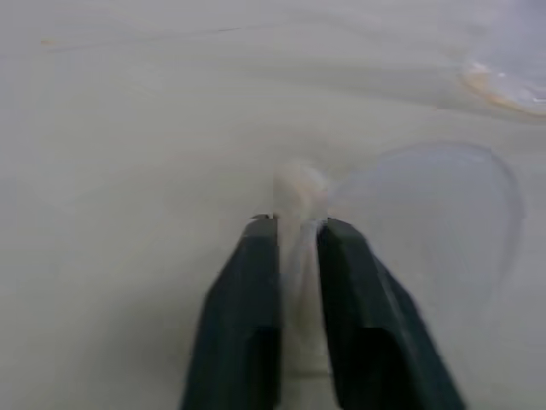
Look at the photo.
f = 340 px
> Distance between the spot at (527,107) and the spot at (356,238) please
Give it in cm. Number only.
22.6
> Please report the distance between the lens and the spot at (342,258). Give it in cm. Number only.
7.3
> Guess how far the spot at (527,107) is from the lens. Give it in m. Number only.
0.225
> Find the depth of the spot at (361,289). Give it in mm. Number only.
65
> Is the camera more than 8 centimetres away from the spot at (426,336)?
Nope
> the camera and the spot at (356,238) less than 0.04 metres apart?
Nope
